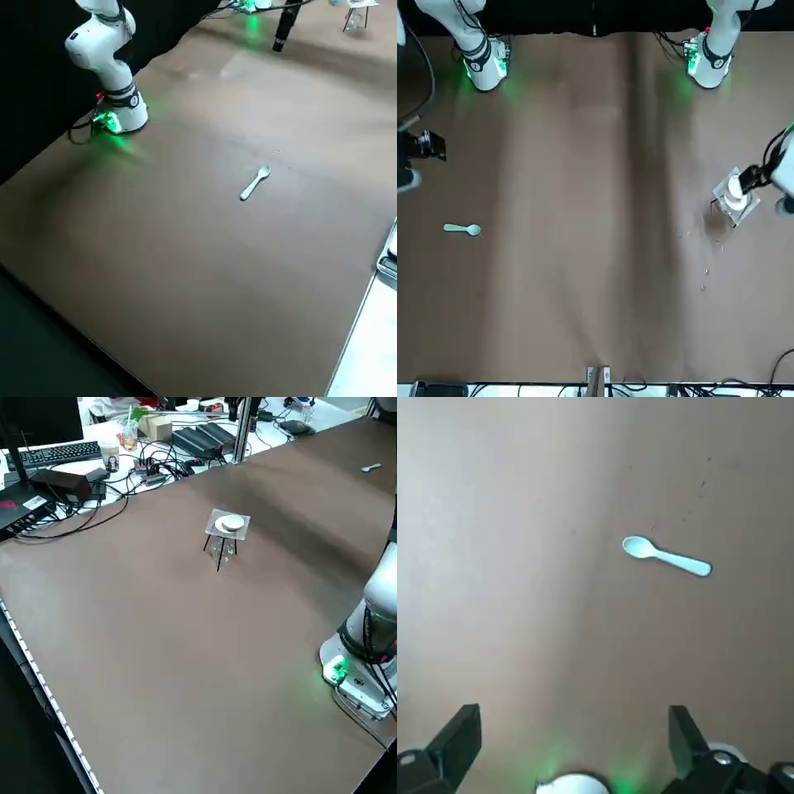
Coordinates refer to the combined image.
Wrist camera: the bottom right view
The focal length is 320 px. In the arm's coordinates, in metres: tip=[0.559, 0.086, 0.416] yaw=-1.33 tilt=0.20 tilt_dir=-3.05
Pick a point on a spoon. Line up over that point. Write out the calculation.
Spoon: pixel (666, 557)
Spot straight below the gripper: (597, 554)
Error right in the image: about 0.117 m
Error up in the image: about -0.003 m
Image right, in the arm's axes = (cos(yaw), sin(yaw)) = (cos(-1.33), sin(-1.33)) = (0.238, -0.971)
Image up, in the arm's axes = (-sin(yaw), cos(yaw)) = (0.971, 0.238)
Move = error right * image right + error up * image up = 0.117 * (0.238, -0.971) + (-0.003) * (0.971, 0.238) = (0.025, -0.114) m
Goal = tip + move = (0.559, 0.086) + (0.025, -0.114) = (0.584, -0.028) m
Distance to move = sqrt(0.025^2 + (-0.114)^2) = 0.117 m
Lined up before the move (within 0.02 m)? 0.117 >= 0.02, so no
